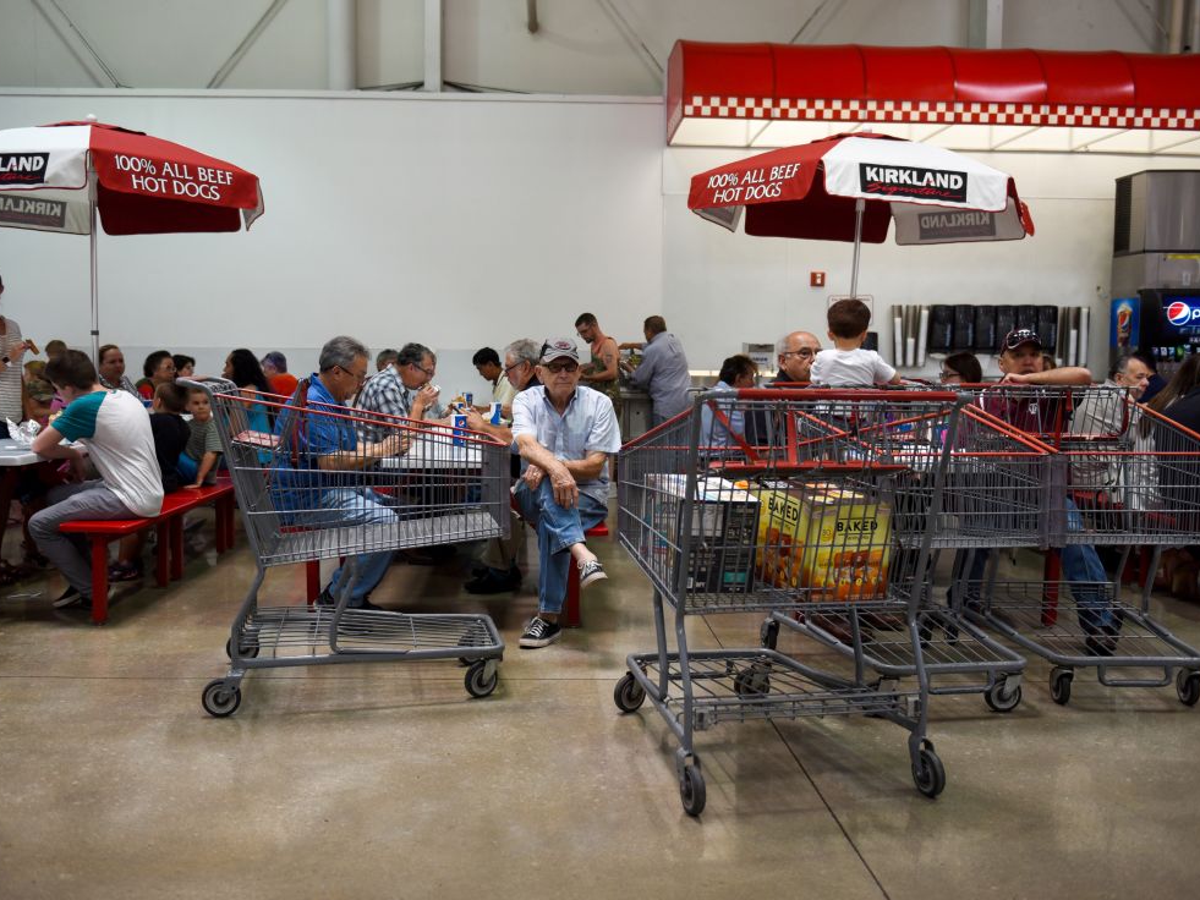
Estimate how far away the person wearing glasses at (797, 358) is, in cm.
563.3
